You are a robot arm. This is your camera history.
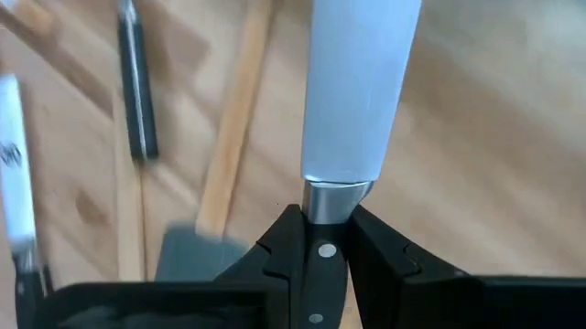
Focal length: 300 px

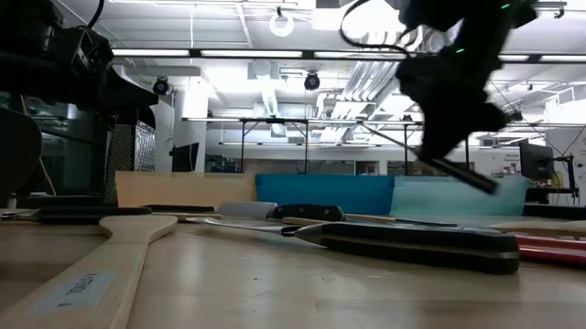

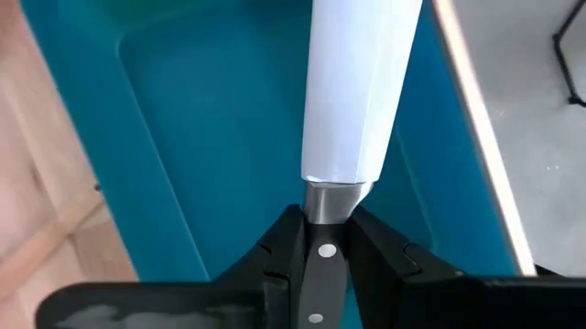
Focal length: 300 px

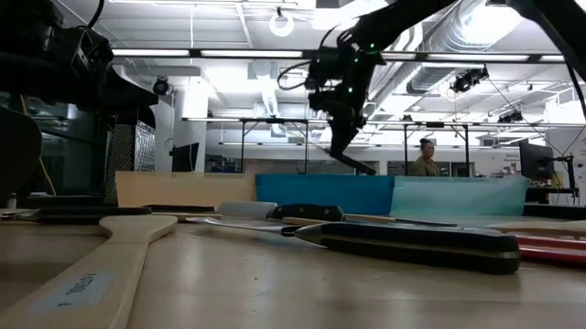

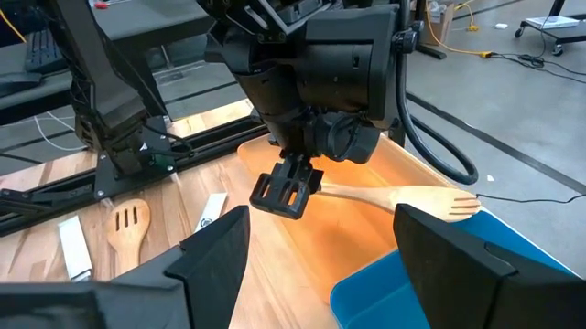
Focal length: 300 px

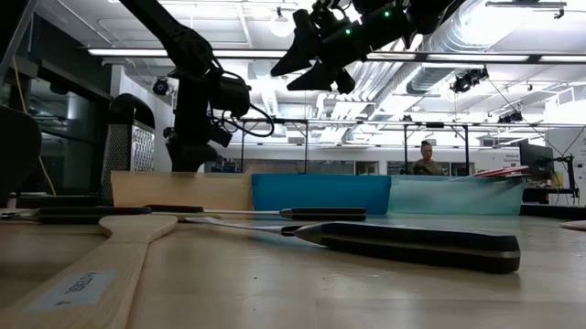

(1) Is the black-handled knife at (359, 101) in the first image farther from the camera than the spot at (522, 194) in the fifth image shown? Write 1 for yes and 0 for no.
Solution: 0
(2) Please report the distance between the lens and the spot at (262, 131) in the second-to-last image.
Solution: 569 mm
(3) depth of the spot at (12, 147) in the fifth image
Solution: 2296 mm
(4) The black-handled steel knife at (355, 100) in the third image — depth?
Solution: 82 mm
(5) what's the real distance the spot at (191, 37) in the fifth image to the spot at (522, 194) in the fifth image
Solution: 1561 mm
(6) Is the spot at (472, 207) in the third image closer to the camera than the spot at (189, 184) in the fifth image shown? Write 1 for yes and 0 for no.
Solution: 1
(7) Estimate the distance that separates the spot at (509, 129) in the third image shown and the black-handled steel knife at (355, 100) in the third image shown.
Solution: 1269 mm
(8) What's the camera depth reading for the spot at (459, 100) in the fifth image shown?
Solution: 2131 mm
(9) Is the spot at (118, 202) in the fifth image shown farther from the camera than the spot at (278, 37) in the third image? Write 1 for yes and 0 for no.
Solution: 1
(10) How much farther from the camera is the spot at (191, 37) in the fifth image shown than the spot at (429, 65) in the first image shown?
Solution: 672 mm
